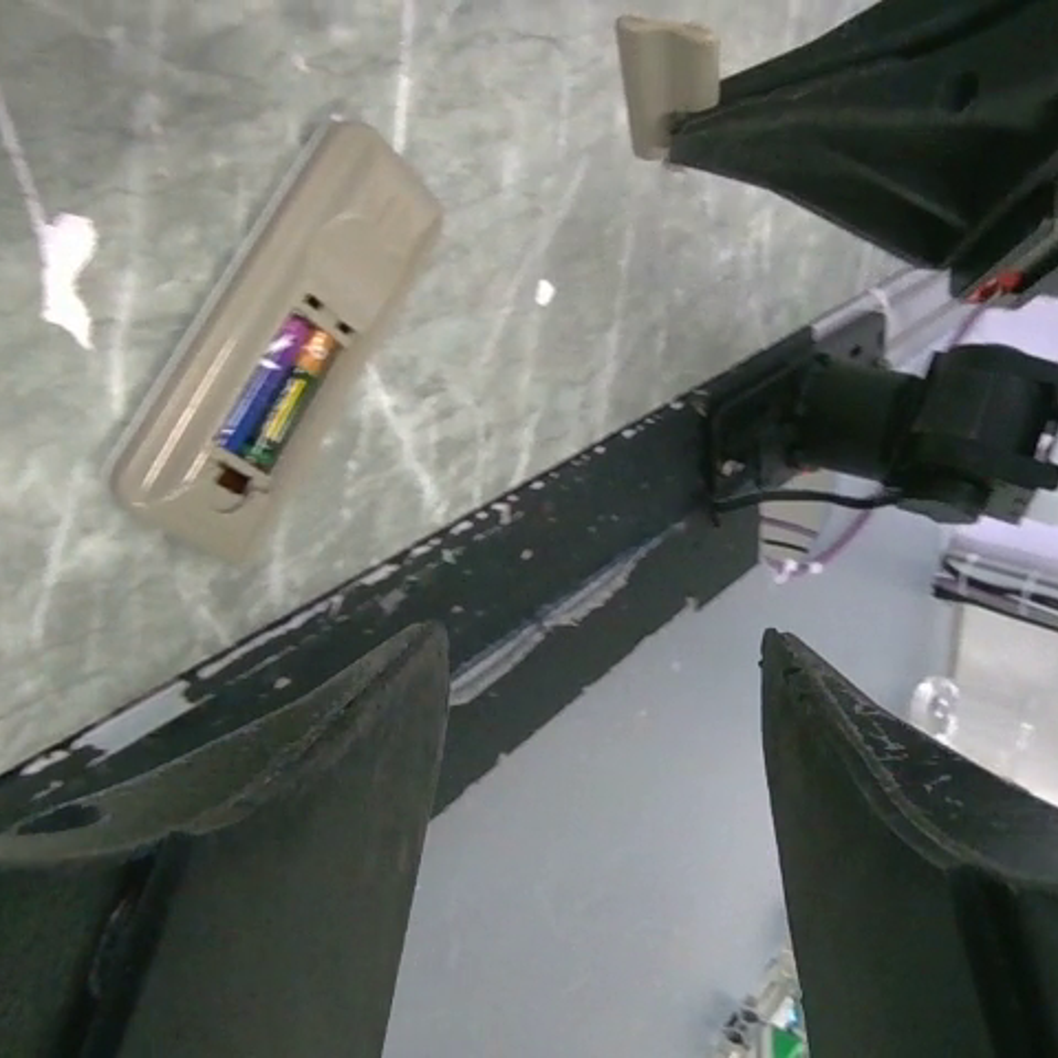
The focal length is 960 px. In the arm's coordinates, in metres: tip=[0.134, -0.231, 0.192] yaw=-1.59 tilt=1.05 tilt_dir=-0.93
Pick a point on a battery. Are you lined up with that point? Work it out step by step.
Battery: pixel (316, 353)
Where the gripper would land, going straight down: (69, 465)
Error right in the picture ≈ 0.064 m
Error up in the picture ≈ 0.024 m
Picture right, in the arm's axes = (cos(yaw), sin(yaw)) = (cos(-1.59), sin(-1.59)) = (-0.019, -1.000)
Picture up, in the arm's axes = (-sin(yaw), cos(yaw)) = (1.000, -0.019)
Move = error right · picture right + error up · picture up = 0.064 · (-0.019, -1.000) + 0.024 · (1.000, -0.019) = (0.023, -0.064) m
Goal = tip + move = (0.134, -0.231) + (0.023, -0.064) = (0.157, -0.295) m
Length of the move = √(0.023² + (-0.064)²) = 0.068 m
Lined up (within 0.02 m)? 0.068 ≥ 0.02, so no
